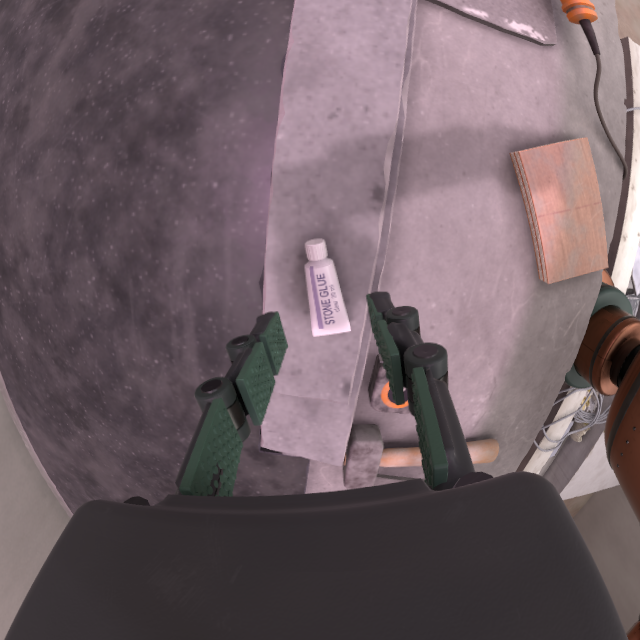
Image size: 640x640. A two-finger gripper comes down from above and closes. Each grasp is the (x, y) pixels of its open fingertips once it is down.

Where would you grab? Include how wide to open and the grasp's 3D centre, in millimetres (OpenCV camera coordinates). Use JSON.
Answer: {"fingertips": [[295, 287], [353, 283]], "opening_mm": 53, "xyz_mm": [4, -31, 288]}

